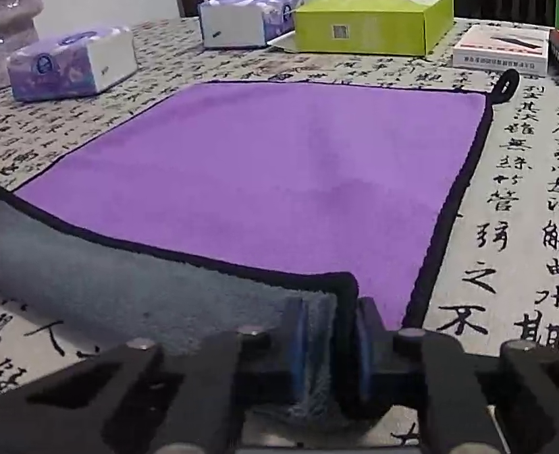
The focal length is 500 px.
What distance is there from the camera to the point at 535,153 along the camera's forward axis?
287mm

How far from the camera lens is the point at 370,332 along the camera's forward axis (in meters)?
0.106

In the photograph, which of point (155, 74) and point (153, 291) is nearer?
point (153, 291)

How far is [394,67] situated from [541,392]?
459 mm

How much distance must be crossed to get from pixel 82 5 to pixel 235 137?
72.5cm

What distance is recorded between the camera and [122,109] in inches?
18.01

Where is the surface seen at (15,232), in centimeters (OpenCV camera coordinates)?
(-14.3, 0.5, 24.6)

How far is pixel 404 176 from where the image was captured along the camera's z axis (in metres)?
0.267

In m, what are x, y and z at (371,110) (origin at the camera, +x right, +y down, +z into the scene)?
(0.067, -0.085, 0.356)

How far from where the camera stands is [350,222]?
0.237m

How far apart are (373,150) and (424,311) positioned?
143 mm

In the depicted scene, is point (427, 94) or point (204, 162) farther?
point (427, 94)

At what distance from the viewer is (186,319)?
6.50 inches

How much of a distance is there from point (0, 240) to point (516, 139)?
32.3cm

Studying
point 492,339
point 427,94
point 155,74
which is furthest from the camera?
point 155,74

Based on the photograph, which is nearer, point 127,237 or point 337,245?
point 337,245

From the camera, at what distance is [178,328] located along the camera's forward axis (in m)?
0.163

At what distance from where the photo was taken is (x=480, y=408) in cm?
6.6

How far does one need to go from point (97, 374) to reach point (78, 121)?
0.419m

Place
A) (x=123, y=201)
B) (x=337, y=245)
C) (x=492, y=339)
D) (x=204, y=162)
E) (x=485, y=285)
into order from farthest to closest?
1. (x=204, y=162)
2. (x=123, y=201)
3. (x=337, y=245)
4. (x=485, y=285)
5. (x=492, y=339)

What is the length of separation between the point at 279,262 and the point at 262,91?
253mm

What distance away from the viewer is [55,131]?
43.7cm

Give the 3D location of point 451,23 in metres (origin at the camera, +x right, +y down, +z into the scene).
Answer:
(0.234, -0.280, 0.622)
